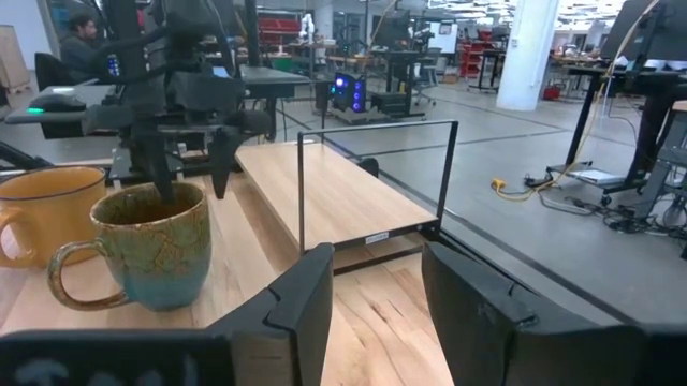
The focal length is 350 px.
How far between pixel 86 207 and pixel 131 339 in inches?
18.66

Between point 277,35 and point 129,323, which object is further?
point 277,35

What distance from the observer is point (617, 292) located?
1.801m

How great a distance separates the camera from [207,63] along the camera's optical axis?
359 millimetres

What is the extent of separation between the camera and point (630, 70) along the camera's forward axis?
2447 mm

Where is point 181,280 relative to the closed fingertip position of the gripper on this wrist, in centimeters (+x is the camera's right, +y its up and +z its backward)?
(-17.0, -6.5, -23.1)

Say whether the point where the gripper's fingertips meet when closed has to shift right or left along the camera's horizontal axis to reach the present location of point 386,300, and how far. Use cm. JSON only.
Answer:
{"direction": "right", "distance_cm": 3.7}

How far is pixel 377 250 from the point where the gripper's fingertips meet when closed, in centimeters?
38.2

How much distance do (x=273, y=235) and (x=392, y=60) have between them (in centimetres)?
480.9

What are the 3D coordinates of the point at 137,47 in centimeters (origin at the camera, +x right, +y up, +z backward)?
(-20.8, 14.8, -34.7)

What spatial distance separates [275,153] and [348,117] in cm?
427.8

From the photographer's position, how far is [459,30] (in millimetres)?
5492

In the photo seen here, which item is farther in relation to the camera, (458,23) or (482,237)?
(458,23)

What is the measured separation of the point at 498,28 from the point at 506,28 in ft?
0.500

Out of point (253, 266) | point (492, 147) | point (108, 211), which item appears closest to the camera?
point (108, 211)

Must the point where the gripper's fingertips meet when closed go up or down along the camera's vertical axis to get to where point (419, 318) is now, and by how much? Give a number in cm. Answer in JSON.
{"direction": "down", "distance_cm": 11.3}

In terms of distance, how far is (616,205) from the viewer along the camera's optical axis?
2.772 metres

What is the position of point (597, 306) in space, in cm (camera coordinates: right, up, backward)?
(124.3, -54.8, -169.6)

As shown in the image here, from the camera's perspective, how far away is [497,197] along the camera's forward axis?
2.873 m

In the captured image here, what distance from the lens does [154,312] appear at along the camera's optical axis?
0.361 m

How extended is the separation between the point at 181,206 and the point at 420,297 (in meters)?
0.287

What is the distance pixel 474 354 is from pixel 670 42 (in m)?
3.384

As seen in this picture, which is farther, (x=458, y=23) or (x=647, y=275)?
(x=458, y=23)

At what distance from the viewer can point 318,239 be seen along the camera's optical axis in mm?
420

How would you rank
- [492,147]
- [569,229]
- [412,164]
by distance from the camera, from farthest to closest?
[492,147] → [412,164] → [569,229]

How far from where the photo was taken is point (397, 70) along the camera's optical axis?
4.947 m

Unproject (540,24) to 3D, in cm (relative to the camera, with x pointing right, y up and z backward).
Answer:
(277.0, 241.6, -487.9)
